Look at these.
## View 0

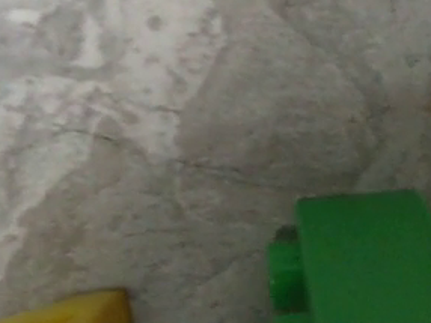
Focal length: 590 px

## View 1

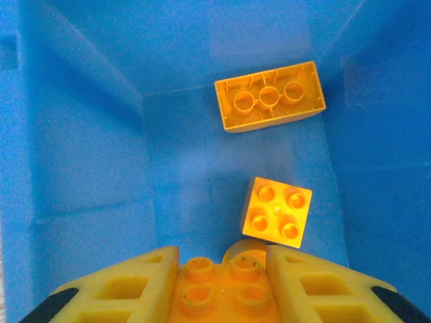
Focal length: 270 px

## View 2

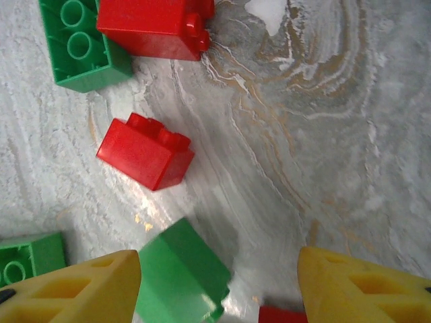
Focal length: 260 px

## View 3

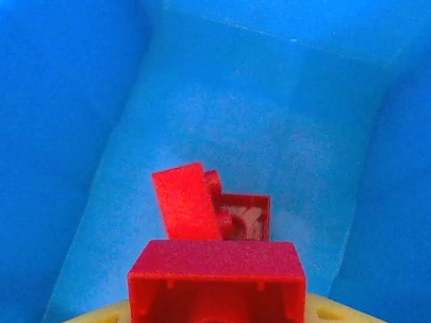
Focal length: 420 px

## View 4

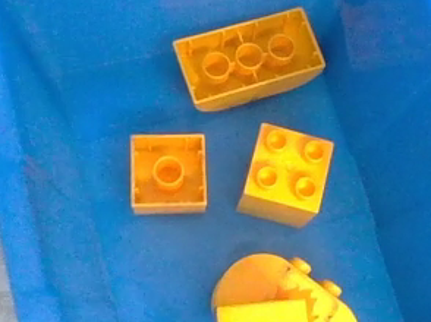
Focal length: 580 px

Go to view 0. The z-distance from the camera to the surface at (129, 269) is 9 cm.
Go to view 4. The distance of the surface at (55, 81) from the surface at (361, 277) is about 17 cm.
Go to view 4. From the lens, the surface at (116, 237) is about 26 cm away.
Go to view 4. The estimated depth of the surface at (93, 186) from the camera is 27 cm.
